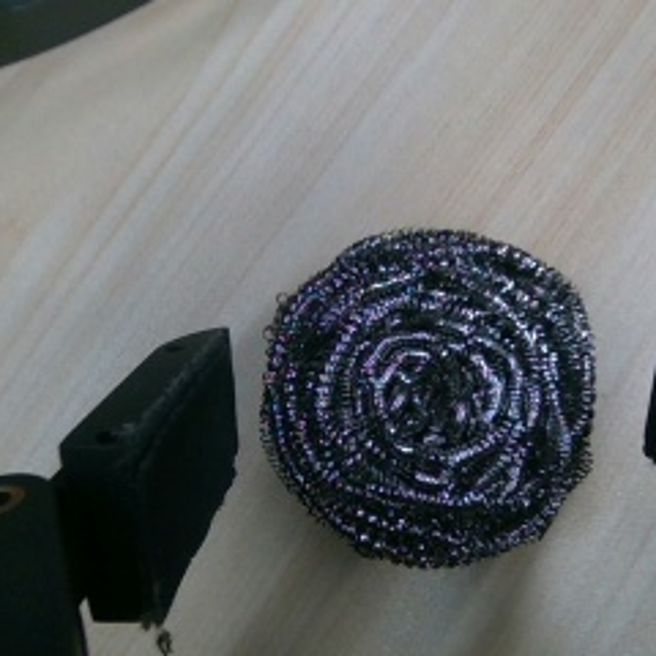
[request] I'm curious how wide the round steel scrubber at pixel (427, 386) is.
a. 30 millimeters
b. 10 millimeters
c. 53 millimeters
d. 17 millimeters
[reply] c
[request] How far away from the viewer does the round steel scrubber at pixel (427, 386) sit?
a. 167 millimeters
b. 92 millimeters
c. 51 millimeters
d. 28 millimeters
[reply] b
